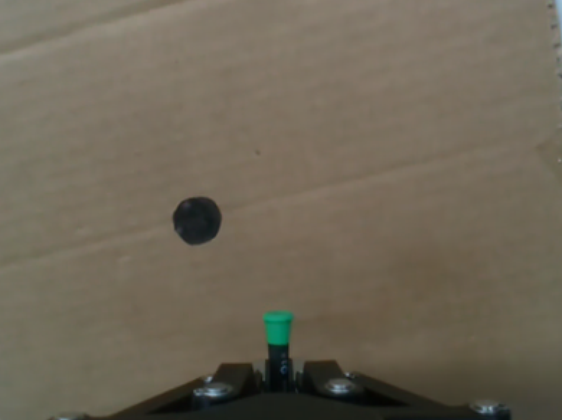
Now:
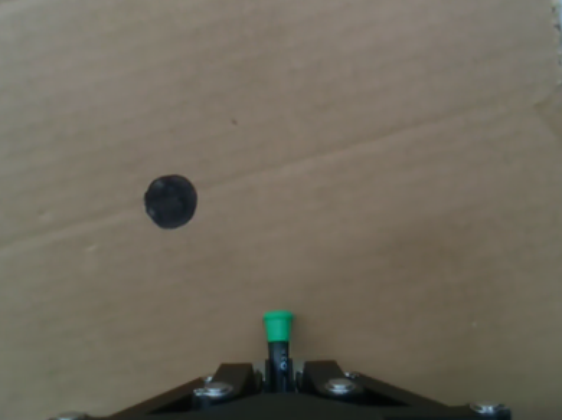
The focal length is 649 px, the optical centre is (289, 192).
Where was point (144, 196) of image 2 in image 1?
[173, 215]
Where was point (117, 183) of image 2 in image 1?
[148, 203]
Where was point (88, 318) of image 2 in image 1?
[119, 320]
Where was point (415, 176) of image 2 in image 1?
[423, 205]
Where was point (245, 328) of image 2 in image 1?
[261, 334]
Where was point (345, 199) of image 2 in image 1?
[357, 224]
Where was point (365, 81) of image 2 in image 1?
[379, 119]
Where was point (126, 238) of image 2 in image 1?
[155, 251]
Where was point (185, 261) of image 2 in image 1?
[208, 273]
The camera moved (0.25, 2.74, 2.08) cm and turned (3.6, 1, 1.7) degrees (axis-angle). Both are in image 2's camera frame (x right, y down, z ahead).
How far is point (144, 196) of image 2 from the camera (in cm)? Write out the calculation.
Same point in image 1: (173, 215)
Lens distortion: small
With the camera's turn undone = (173, 215) rotated by (-3.6, -1, -1.7) degrees = (162, 260)
Shift in y = 260 - 196 = 64 px
Pixels from centre = 260 - 192 = 68 px
Depth = (focal length · move down - pixels from centre · move ahead) / shift = (649 · 2.74 - 68 · 2.08) / 64 = (1778.26 - 141.44) / 64 = 1636.82 / 64 = 25.6 cm
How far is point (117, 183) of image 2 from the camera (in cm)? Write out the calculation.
Same point in image 1: (148, 203)
Lens distortion: small
With the camera's turn undone = (148, 203) rotated by (-3.6, -1, -1.7) degrees = (137, 248)
Shift in y = 248 - 183 = 65 px
Pixels from centre = 248 - 192 = 56 px
Depth = (focal length · move down - pixels from centre · move ahead) / shift = (649 · 2.74 - 56 · 2.08) / 65 = (1778.26 - 116.48) / 65 = 1661.78 / 65 = 25.6 cm
